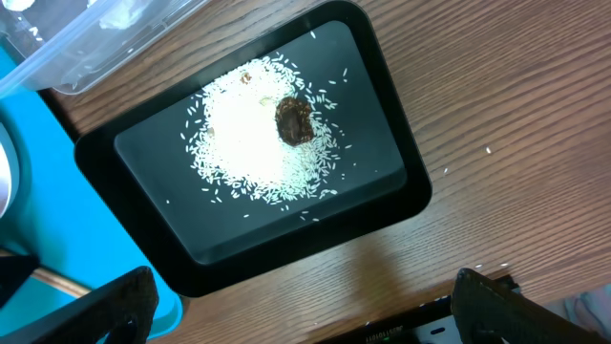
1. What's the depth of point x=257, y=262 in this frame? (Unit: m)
About 0.326 meters.
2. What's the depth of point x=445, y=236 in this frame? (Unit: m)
About 0.325 meters.
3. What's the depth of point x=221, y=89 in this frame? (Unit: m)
About 0.278 meters.
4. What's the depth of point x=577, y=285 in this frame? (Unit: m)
About 0.340 meters.
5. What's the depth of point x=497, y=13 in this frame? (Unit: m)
About 0.250 meters.
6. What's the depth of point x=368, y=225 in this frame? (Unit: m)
About 0.296 meters.
